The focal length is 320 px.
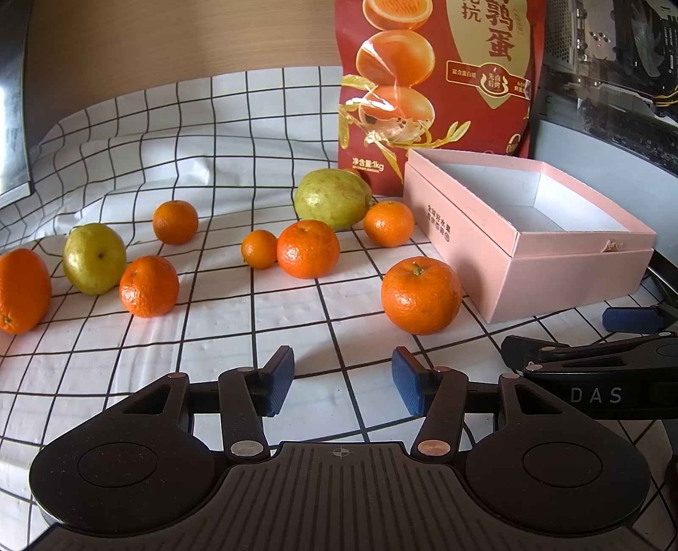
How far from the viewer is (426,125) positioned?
310 millimetres

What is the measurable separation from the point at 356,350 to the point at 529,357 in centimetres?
9.7

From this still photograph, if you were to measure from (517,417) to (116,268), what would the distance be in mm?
271

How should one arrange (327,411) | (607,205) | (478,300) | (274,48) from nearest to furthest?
(327,411)
(478,300)
(607,205)
(274,48)

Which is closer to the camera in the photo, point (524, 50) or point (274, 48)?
point (524, 50)

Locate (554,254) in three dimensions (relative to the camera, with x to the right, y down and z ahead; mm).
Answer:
(134, -16, 165)

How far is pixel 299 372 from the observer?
16.5 cm

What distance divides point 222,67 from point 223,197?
0.593ft

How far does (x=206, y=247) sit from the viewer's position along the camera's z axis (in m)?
0.275

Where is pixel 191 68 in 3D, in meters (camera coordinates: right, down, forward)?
(-0.191, -0.273, 0.308)

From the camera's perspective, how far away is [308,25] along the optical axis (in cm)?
31.0

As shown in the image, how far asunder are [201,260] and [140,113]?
0.261 m

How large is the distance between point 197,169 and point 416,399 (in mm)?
330

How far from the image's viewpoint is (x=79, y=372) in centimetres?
14.9

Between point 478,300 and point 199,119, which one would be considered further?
point 199,119

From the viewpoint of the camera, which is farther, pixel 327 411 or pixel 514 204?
pixel 514 204

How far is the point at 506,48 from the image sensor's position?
0.832 ft

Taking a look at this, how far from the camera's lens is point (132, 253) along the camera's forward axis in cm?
27.1

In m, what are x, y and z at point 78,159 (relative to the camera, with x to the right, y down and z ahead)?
(-0.336, -0.155, 0.283)

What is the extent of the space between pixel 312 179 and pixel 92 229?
0.194 m

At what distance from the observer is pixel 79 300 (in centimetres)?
20.9

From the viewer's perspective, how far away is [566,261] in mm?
170

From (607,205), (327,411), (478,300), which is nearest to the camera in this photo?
(327,411)
